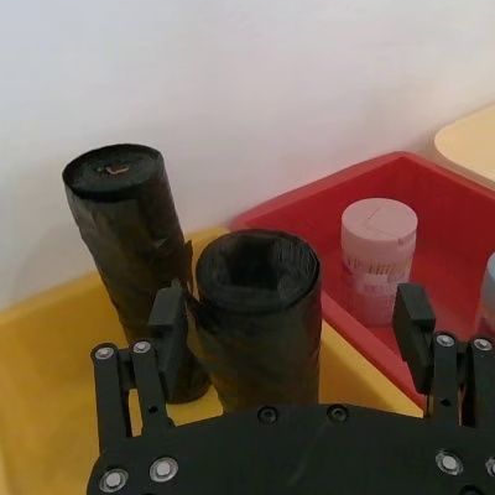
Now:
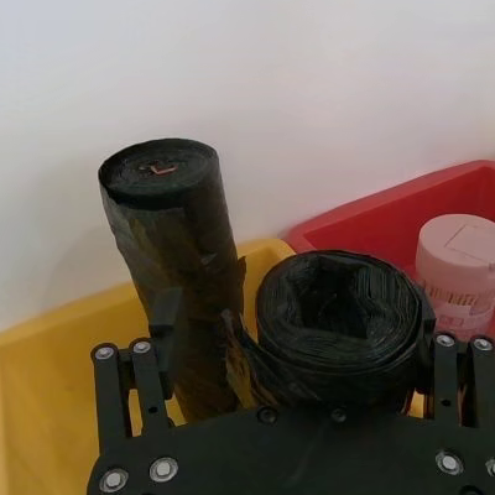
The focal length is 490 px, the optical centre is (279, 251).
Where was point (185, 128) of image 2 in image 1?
[130, 134]
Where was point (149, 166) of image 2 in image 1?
[105, 168]
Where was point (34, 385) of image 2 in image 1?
[9, 368]
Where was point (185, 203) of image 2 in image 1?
[137, 196]
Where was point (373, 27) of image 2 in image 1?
[295, 40]
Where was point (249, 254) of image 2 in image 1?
[196, 239]
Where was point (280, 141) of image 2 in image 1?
[220, 142]
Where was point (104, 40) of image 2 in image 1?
[58, 59]
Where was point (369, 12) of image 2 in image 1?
[290, 28]
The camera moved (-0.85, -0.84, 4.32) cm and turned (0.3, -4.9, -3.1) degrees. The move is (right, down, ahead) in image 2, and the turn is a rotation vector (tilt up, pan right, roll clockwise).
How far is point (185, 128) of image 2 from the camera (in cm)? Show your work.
In image 1: (130, 134)
Lens distortion: small
Corrected for the turn = (130, 134) rotated by (-0.3, 4.9, 3.1) degrees = (181, 133)
Shift in y = 133 - 128 = 5 px, too small to triangulate
Estimated depth ≈ 27.1 cm
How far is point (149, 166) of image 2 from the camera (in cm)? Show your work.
In image 1: (105, 168)
Lens distortion: small
Corrected for the turn = (105, 168) rotated by (-0.3, 4.9, 3.1) degrees = (156, 165)
Shift in x = 156 - 149 = 7 px, too small to triangulate
Estimated depth ≈ 18.6 cm
